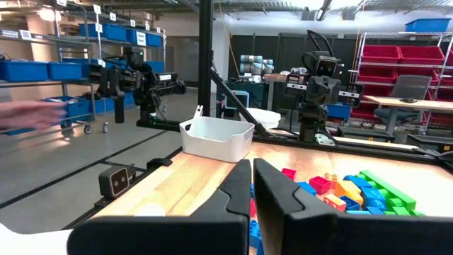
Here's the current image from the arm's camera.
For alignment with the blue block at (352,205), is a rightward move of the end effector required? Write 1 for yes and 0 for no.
1
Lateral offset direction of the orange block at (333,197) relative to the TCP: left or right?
Measured against the claw, the orange block at (333,197) lies right.
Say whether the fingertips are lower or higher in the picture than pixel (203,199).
The fingertips are higher in the picture.
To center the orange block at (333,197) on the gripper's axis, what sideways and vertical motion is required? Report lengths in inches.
The in-plane displacement from the gripper axis to the orange block at (333,197) amounts to 6.9 in to the right and 7.9 in down.
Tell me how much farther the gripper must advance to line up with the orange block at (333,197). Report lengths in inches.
Along the gripper's pointing direction, the orange block at (333,197) lies ahead of the fingertips by 9.4 in.
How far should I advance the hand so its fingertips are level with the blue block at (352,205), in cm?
The approach depth from the fingertips to the blue block at (352,205) is about 23.8 cm.
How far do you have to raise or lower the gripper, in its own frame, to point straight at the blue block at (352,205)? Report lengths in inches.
The gripper's vertical error to the blue block at (352,205), expressed in its own frame, is 8.5 in down.
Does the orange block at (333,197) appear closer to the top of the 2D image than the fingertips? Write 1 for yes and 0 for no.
0.
